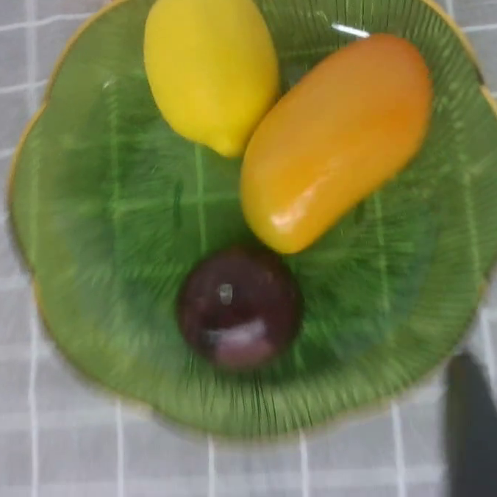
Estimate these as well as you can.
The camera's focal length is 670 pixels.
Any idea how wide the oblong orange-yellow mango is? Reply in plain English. Looks like 2.4 inches.
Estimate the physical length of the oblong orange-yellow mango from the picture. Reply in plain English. close to 4.4 inches
